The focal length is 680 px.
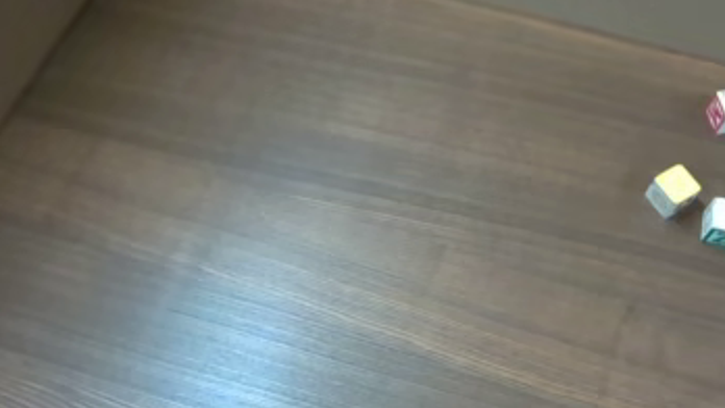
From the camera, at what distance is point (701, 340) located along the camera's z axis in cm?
54.3

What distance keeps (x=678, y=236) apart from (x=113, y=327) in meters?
0.506

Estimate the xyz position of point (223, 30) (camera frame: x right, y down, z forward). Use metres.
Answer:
(-0.149, -0.188, 0.751)

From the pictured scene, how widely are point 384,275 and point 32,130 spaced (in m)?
0.399

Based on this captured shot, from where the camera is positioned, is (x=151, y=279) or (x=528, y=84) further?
(x=528, y=84)

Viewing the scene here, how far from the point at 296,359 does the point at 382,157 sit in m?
0.210

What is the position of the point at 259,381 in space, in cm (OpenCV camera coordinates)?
(-8.6, 14.9, 56.4)

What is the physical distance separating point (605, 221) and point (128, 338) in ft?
1.427

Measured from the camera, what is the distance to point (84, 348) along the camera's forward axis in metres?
0.592

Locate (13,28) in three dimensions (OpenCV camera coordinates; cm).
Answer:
(-34.5, -17.4, 69.5)

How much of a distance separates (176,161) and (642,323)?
458 millimetres

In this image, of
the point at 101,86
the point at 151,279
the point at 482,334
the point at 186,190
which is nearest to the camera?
the point at 482,334

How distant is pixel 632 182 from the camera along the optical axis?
61.7cm

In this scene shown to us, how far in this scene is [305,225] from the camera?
0.629 metres

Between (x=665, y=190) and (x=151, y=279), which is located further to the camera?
(x=151, y=279)

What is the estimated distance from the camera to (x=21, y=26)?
0.704m

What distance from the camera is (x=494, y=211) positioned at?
2.026 feet

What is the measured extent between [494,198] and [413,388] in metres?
0.191

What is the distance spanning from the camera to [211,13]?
2.507 feet

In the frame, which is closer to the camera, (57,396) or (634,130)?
(57,396)

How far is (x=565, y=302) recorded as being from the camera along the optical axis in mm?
570

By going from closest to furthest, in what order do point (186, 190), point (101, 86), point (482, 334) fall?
1. point (482, 334)
2. point (186, 190)
3. point (101, 86)

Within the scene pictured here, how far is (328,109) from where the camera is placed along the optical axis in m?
0.689
